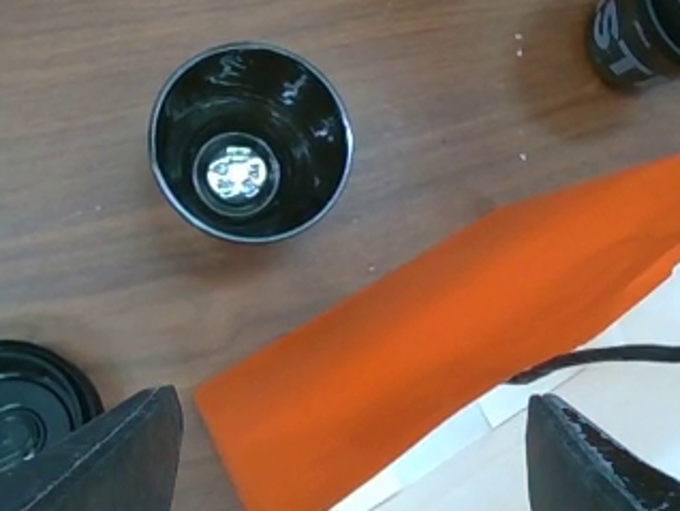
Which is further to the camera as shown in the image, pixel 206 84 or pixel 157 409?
pixel 206 84

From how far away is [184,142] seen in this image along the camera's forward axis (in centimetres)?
41.7

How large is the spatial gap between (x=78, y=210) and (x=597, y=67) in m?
0.319

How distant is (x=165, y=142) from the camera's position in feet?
1.272

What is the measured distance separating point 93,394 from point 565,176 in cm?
29.9

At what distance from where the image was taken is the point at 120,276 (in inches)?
17.81

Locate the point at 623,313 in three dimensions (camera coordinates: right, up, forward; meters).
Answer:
(0.074, -0.015, 0.213)

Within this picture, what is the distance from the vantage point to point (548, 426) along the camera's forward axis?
126 mm

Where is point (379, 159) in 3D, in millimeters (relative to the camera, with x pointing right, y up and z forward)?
(24, 56, 485)

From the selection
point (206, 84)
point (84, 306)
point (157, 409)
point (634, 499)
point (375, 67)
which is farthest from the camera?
point (375, 67)

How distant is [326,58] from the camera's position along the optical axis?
1.584ft

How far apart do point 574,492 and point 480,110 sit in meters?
0.412

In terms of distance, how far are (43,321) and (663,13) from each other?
358 mm

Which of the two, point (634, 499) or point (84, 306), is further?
point (84, 306)

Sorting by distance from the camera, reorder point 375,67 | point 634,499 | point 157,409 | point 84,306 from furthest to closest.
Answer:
point 375,67
point 84,306
point 157,409
point 634,499

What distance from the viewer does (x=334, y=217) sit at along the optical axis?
1.566 feet

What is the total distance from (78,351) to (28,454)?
2.38 inches

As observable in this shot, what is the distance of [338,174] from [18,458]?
0.205 metres

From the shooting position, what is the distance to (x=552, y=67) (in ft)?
1.675

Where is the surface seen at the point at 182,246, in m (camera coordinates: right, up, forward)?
(-0.085, 0.005, 0.460)

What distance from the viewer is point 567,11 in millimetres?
515

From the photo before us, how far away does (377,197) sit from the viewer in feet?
1.585

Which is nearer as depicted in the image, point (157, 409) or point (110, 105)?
point (157, 409)
